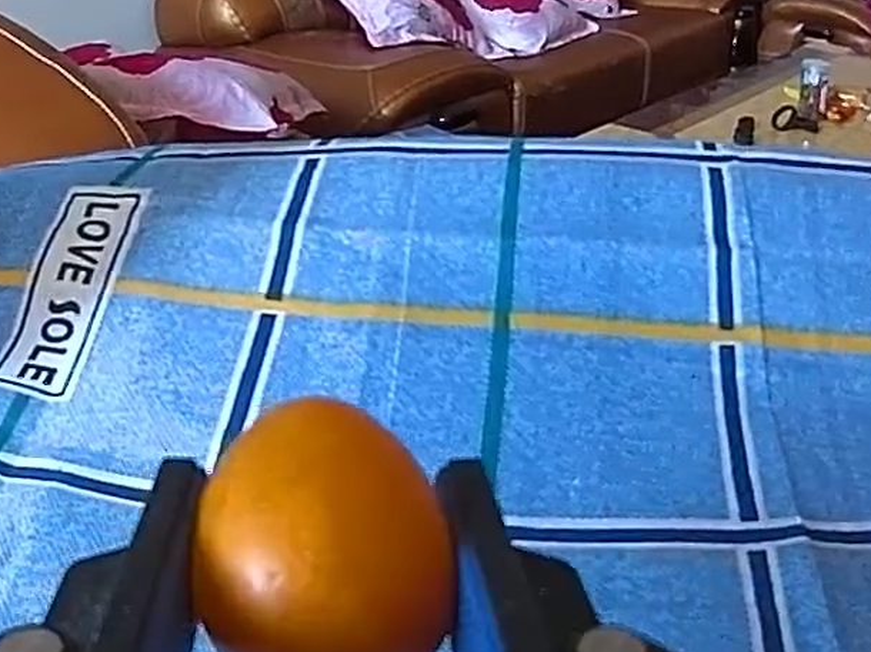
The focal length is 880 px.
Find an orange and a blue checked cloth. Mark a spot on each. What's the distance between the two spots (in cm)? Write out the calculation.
Orange: at (324, 548), depth ≈ 9.5 cm
Blue checked cloth: at (728, 381), depth ≈ 25.9 cm
Gap in the image plane ≈ 13.2 cm
Depth gap = 25.9 - 9.5 = 16.4 cm
Straight-line distance = √(gap in the image plane² + depth gap²) = √(13.2² + 16.4²) = 21.1 cm
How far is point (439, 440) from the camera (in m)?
0.257
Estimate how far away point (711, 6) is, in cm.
286.8
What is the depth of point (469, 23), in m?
2.265
